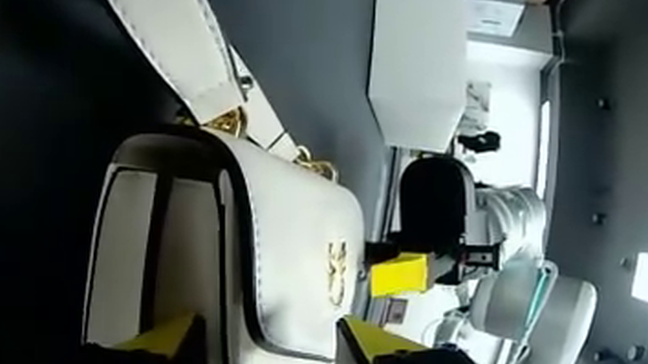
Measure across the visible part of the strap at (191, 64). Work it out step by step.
Actual span ≈ 2.2 cm
Edges: (164, 80), (227, 43)
Span in pixels = √((227 − 164)² + (80 − 43)²) = 73 px
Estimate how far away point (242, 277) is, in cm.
10.7
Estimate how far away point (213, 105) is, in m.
0.129
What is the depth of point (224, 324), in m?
0.104
